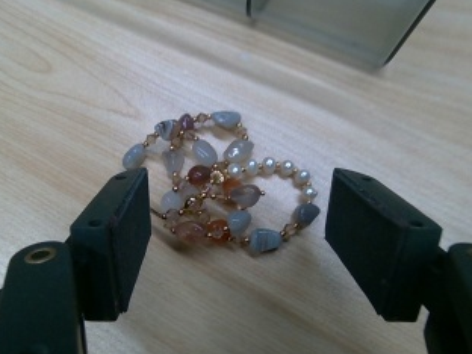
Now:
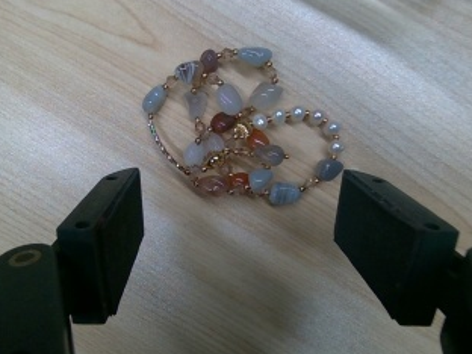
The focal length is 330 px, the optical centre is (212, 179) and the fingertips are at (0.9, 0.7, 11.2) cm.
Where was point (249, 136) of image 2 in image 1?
[225, 182]
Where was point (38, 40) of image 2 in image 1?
[32, 114]
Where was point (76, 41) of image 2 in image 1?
[66, 114]
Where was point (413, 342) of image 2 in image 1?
out of view
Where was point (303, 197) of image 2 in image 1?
[284, 246]
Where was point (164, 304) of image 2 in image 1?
out of view
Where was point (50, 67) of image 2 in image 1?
[38, 135]
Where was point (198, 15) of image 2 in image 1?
[176, 93]
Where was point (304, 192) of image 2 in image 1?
[285, 240]
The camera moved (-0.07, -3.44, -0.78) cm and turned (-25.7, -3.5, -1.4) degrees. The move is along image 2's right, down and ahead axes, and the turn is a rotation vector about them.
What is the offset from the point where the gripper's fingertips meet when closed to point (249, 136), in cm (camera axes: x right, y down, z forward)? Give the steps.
In image 1: (225, 182)
Lens distortion: small
Corrected for the turn = (225, 182) rotated by (25.7, 3.5, 1.4) degrees = (250, 24)
Shift in y = 24 - 136 = -112 px
Pixels from centre = 24 - 179 = -155 px
Depth = (focal length × move down - pixels from centre × move ahead) / shift = (330 × (-3.44) - (-155) × (-0.78)) / (-112) = (-1135.2 - 120.9) / (-112) = -1256.1 / (-112) = 11.2 cm
Right of the camera = (x - centre x) × depth / focal length = (249 - 212) × 11.2 / 330 = 1.3 cm
Down from the camera = (y - centre y) × depth / focal length = (136 - 179) × 11.2 / 330 = -1.5 cm
From the fingertips = (right, down, depth) - fingertips = (1.3, -1.5, 11.2) - (0.9, 0.7, 11.2) = (0.4, -2.2, 0.0) cm
Would the fingertips close on that exact spot? no
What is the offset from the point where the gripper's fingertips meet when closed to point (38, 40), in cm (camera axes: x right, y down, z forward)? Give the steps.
In image 1: (32, 114)
Lens distortion: small
Corrected for the turn = (32, 114) rotated by (25.7, 3.5, 1.4) degrees = (25, -68)
Shift in y = -68 - 40 = -108 px
Pixels from centre = -68 - 179 = -247 px
Depth = (focal length × move down - pixels from centre × move ahead) / shift = (330 × (-3.44) - (-247) × (-0.78)) / (-108) = (-1135.2 - 192.66) / (-108) = -1327.86 / (-108) = 12.3 cm
Right of the camera ≈ -6.6 cm
Down from the camera ≈ -5.3 cm
From the fingertips = (right, down, depth) - fingertips = (-6.6, -5.3, 12.3) - (0.9, 0.7, 11.2) = (-7.5, -6.0, 1.1) cm
Would the fingertips close on that exact spot? no
